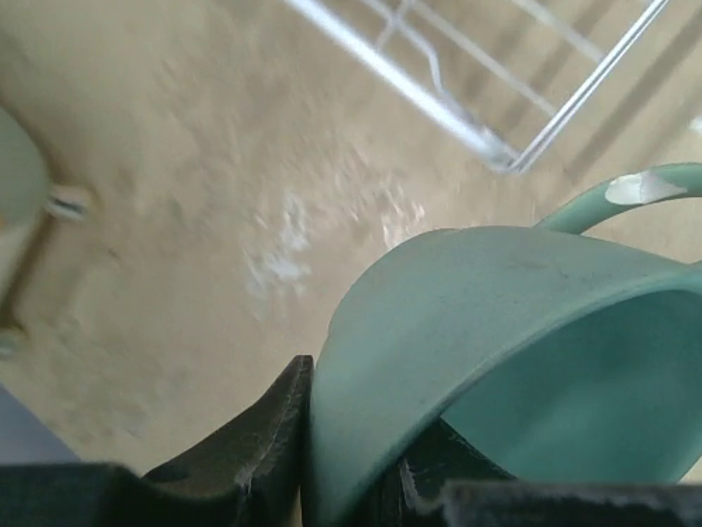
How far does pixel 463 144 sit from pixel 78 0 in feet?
0.840

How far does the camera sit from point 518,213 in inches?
10.83

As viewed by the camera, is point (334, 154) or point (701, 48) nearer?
point (701, 48)

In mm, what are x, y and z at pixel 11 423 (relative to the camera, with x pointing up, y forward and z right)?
(-122, 424, -257)

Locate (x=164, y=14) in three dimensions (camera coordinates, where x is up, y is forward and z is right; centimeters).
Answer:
(14.6, 32.8, -10.9)

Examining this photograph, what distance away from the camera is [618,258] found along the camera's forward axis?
0.094 m

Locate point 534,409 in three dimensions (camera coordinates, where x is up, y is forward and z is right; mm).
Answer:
(-34, 126, 43)

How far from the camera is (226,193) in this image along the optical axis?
1.089ft

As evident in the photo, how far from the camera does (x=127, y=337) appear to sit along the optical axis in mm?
375

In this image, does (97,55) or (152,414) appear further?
(152,414)

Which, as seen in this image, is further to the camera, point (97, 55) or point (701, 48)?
point (97, 55)

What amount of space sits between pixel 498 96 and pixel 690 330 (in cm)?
19.2

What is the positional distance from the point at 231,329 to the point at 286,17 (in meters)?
0.184

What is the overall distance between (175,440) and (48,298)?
5.34 inches

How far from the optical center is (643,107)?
0.248 m

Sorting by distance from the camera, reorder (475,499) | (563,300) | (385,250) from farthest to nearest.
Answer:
(385,250) → (563,300) → (475,499)

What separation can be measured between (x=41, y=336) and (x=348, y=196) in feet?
0.849

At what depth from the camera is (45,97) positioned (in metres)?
0.368

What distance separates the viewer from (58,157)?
37.1cm

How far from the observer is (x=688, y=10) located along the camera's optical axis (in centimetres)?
23.6

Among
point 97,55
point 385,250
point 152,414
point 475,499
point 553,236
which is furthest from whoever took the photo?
point 152,414

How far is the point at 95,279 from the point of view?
0.377 m
